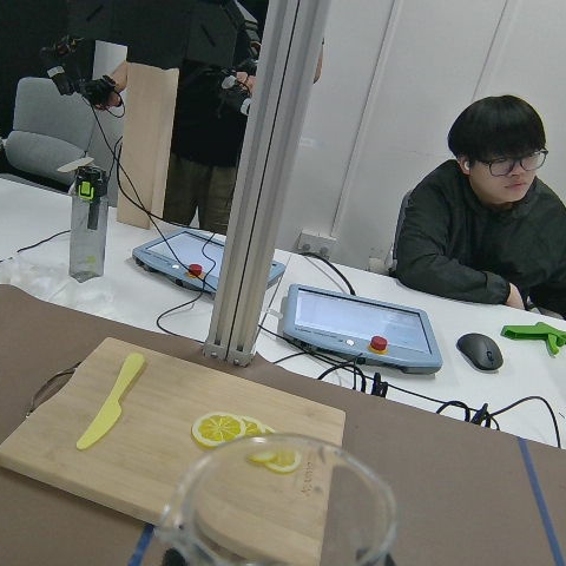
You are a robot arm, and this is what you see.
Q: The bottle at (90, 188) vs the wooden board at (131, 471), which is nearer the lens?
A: The wooden board.
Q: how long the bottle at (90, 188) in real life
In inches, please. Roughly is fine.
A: 9 in, roughly.
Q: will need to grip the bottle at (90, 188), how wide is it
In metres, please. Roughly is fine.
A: It measures about 0.07 m.
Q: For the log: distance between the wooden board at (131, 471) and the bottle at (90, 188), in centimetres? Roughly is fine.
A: My estimate is 61 cm.
